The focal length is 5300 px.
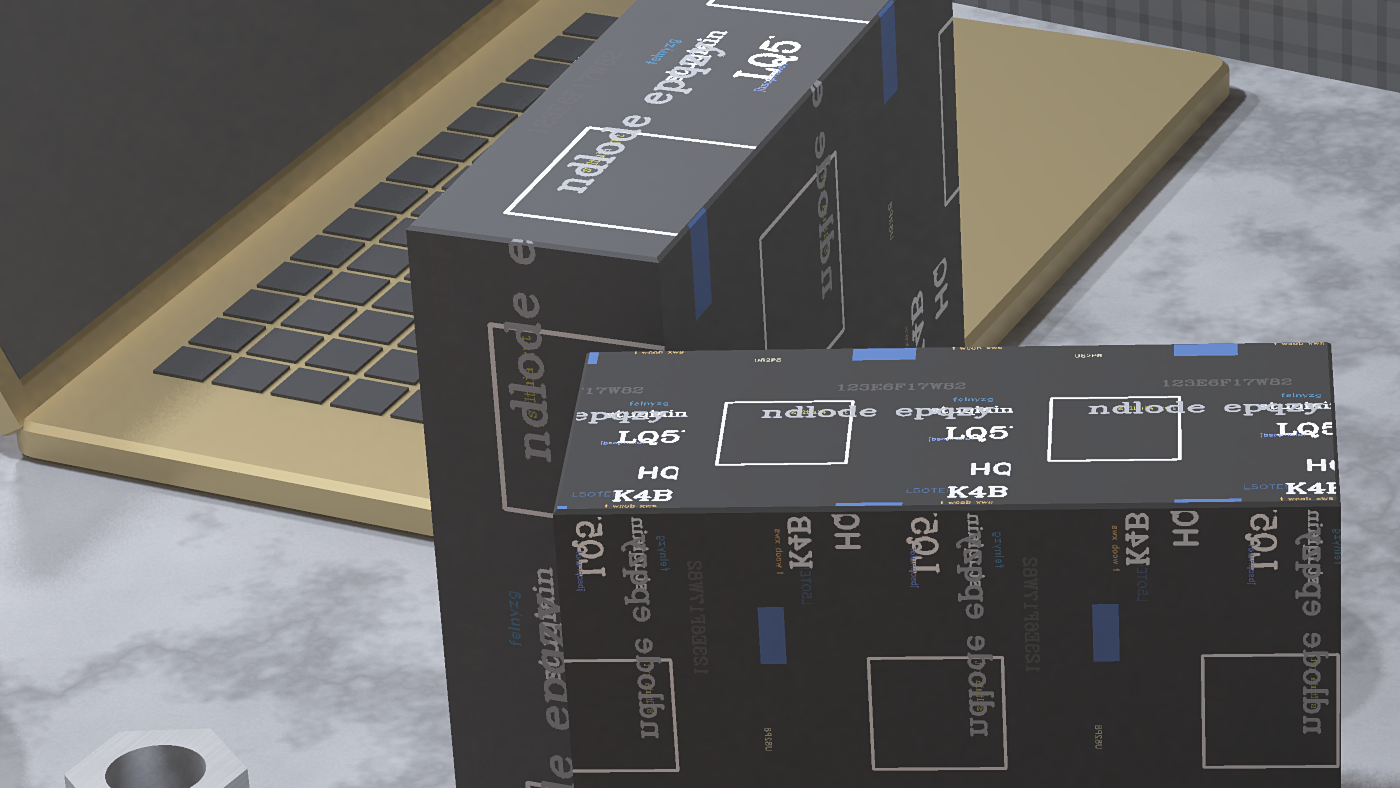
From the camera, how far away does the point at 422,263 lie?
1094 mm

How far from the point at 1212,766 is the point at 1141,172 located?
57.5 centimetres

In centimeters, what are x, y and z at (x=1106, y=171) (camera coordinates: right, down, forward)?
(12.0, -6.6, 156.0)

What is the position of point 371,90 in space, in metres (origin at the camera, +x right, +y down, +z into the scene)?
(-0.100, -0.093, 1.616)

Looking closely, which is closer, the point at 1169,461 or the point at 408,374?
the point at 1169,461

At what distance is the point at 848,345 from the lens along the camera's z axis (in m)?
1.183

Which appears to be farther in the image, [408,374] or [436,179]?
[436,179]

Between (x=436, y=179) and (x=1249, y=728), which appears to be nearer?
(x=1249, y=728)

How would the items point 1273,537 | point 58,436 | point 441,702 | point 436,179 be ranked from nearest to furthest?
point 1273,537 < point 441,702 < point 58,436 < point 436,179

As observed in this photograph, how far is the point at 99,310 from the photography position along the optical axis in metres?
1.493

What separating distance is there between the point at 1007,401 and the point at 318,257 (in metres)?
0.540

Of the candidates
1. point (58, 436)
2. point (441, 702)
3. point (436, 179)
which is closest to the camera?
point (441, 702)

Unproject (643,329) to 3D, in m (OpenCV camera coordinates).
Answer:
(-0.012, -0.013, 1.080)

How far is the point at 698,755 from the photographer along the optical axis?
1.019 meters

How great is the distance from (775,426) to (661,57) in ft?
0.531

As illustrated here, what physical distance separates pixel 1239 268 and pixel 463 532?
0.458 m

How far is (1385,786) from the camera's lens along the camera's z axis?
127.4 cm

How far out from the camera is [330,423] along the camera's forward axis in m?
1.445

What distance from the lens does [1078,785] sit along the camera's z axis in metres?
1.015

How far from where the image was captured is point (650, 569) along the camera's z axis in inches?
39.38

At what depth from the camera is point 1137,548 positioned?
99.0cm

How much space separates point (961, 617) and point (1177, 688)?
0.143 ft

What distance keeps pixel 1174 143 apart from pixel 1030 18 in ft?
0.385
